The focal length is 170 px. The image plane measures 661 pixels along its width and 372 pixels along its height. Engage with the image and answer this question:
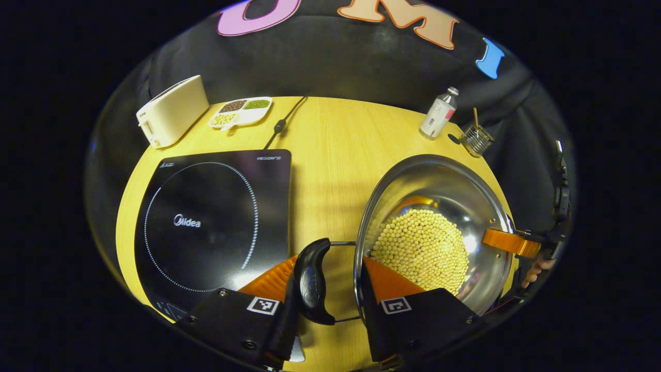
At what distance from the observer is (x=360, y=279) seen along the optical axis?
0.100 metres

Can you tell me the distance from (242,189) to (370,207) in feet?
0.503

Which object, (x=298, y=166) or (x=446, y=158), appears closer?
(x=446, y=158)

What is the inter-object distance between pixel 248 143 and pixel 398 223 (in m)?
0.315

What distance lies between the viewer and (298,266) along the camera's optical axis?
10.7 centimetres

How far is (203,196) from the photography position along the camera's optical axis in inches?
6.72

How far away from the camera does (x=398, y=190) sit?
17.2 cm

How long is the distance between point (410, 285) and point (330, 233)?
14.7cm

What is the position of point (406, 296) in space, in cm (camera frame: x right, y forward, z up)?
(4.1, 6.5, -6.7)

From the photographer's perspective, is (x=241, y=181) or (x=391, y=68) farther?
(x=391, y=68)

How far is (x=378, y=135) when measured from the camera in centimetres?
35.8

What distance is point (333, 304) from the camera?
15.9 cm

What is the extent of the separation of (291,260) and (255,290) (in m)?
0.051

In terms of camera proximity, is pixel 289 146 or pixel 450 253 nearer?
pixel 450 253

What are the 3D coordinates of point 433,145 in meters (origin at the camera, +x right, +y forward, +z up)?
(0.283, 0.379, 0.133)

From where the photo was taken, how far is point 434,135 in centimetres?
36.7

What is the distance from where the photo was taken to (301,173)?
269 millimetres
